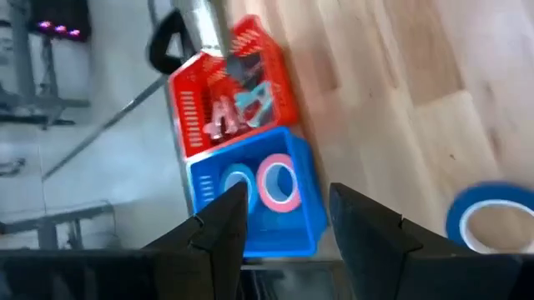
Question: With depth held fixed, what translation aligns the gripper with the blue tape roll seen at (492,218)?
Answer: right: 6.0 inches, then down: 2.2 inches

Question: What's the along-axis gap between the gripper tips and the blue tape roll seen at (492,218)?
Answer: 2.8 inches

